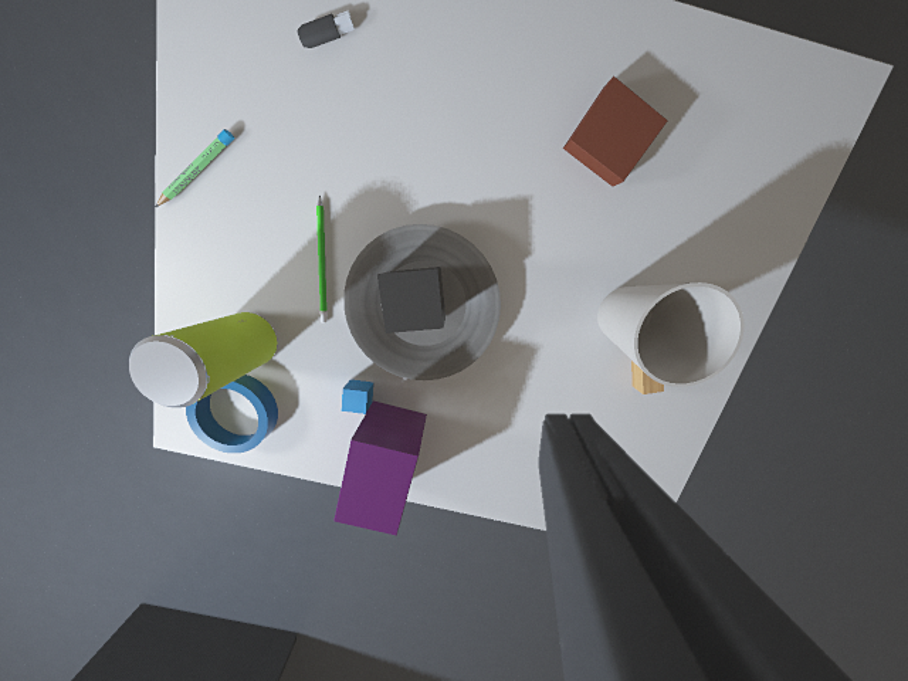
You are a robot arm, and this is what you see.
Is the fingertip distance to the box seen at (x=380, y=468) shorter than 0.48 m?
Yes.
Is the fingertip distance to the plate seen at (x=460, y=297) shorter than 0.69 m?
Yes.
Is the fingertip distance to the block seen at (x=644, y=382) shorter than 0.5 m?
Yes.
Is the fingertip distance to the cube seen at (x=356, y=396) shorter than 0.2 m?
No.
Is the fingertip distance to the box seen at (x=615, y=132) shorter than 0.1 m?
No.
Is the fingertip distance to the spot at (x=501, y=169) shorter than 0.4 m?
Yes.
